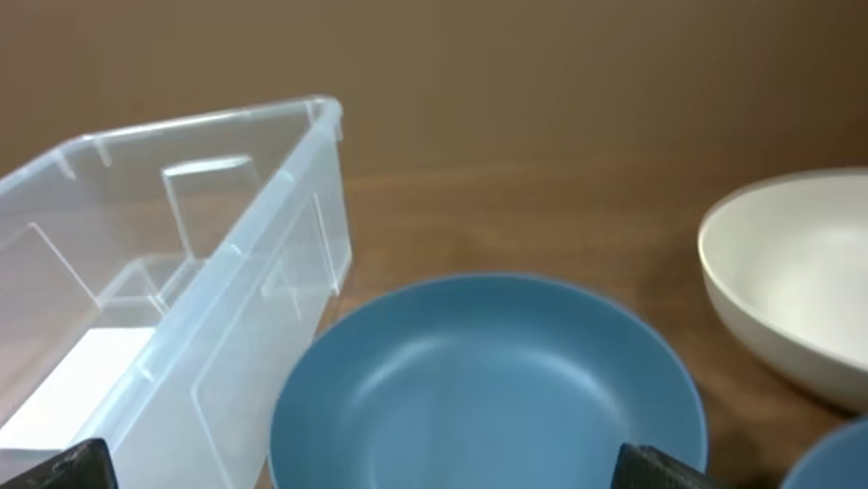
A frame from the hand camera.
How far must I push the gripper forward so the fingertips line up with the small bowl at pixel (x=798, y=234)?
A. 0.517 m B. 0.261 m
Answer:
B
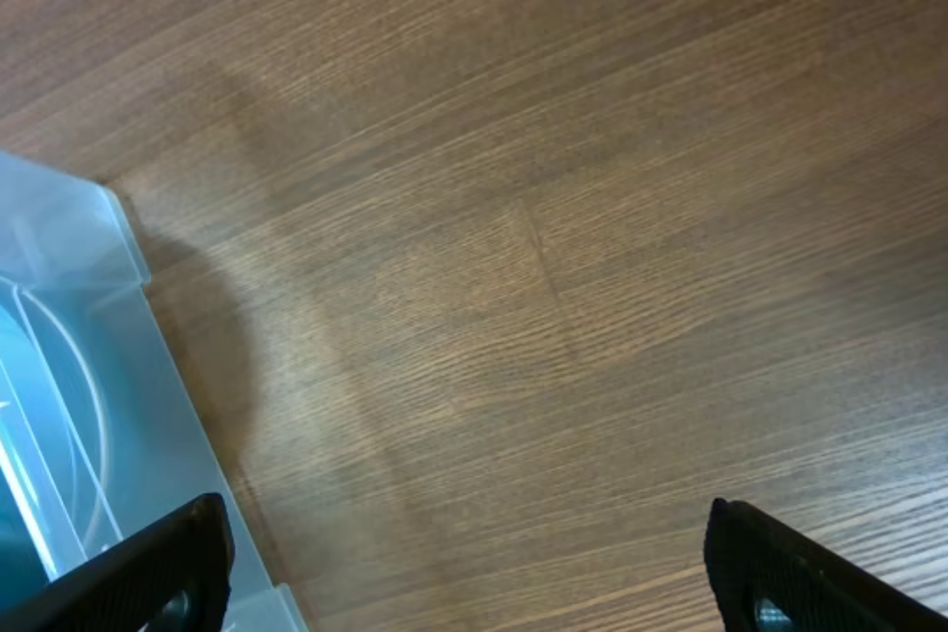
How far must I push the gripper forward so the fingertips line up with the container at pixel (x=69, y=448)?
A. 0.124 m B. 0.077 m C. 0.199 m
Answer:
A
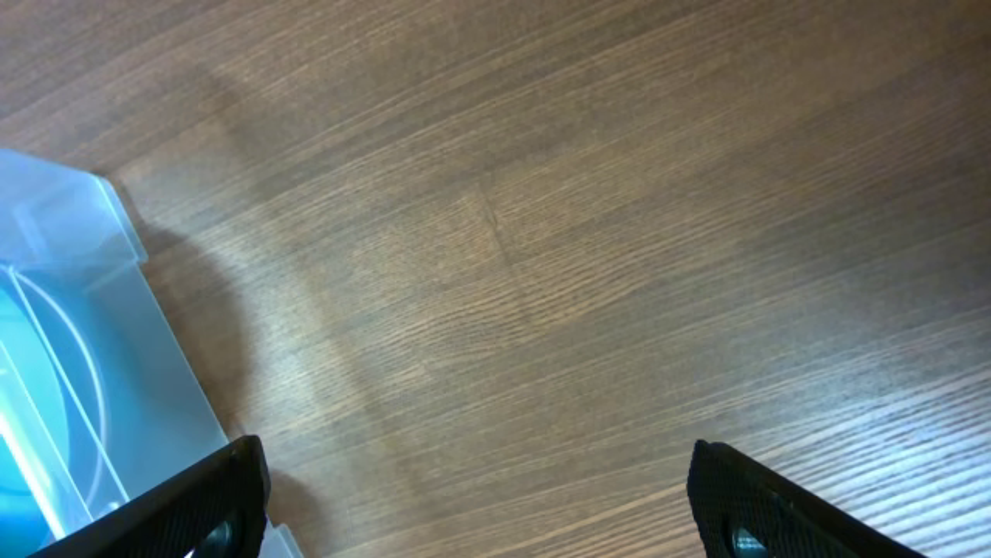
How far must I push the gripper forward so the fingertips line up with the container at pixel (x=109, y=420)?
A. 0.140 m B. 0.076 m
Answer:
A
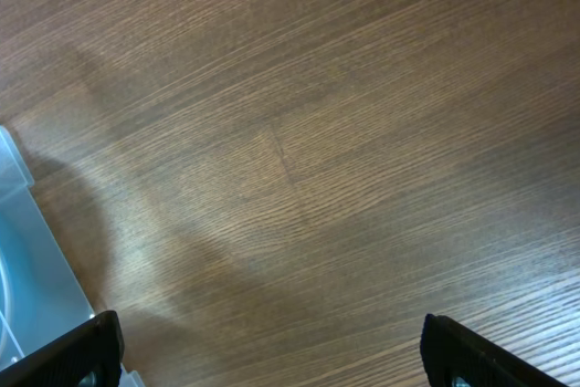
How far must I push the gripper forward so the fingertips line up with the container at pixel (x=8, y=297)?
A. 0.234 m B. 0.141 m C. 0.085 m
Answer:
B
